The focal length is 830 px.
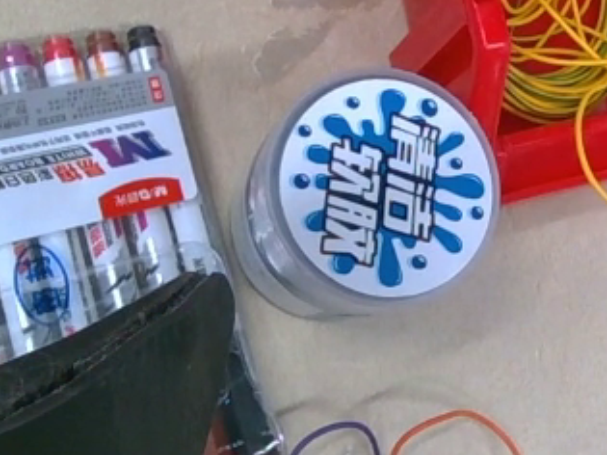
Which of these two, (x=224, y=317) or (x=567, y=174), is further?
(x=567, y=174)

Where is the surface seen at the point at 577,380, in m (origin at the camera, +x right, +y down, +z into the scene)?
(0.099, 0.056, 0.293)

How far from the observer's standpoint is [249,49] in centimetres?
28.8

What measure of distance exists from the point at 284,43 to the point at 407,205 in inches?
3.90

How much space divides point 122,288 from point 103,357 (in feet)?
0.501

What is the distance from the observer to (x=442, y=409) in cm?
28.3

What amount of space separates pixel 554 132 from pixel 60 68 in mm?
152

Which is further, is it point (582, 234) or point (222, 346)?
point (582, 234)

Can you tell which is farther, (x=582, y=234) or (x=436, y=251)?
(x=582, y=234)

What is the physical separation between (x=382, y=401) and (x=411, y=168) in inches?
3.71

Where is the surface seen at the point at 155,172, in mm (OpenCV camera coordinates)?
(-42, -17, 260)

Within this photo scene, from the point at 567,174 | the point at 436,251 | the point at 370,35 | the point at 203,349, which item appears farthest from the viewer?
the point at 370,35

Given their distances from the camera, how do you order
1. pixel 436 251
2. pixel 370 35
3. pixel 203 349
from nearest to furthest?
pixel 203 349 → pixel 436 251 → pixel 370 35

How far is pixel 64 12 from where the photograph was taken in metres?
0.278

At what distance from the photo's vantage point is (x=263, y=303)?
276 mm

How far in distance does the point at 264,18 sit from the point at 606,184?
143mm

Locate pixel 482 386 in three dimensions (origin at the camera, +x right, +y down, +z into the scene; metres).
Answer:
(0.062, 0.055, 0.287)

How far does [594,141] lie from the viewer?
26.2 centimetres

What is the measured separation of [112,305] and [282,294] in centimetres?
5.0

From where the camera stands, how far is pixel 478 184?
0.221 metres

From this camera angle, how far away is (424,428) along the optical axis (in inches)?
11.04

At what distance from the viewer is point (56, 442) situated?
0.097 m

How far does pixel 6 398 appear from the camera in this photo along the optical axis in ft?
0.316
